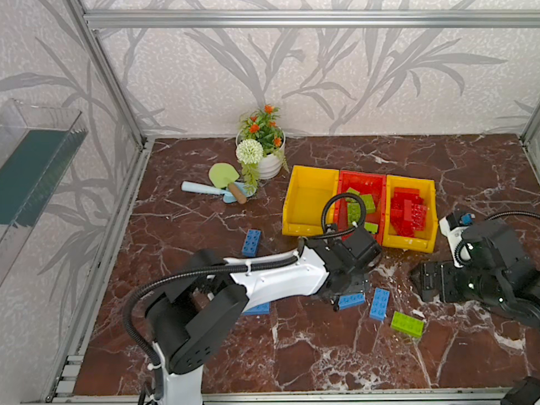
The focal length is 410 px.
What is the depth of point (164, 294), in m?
0.50
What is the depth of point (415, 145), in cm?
121.7
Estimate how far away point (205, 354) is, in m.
0.49
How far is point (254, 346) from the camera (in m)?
0.85
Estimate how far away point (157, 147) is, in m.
1.21
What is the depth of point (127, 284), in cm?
93.8
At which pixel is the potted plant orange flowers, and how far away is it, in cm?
(260, 146), 101.0 cm
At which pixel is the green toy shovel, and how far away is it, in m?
(222, 176), 1.135 m
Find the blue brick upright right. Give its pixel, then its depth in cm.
(377, 311), 88.1 cm
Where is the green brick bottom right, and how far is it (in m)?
(402, 322), 0.866 m
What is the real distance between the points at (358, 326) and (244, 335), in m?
0.24
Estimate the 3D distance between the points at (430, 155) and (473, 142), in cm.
14.7
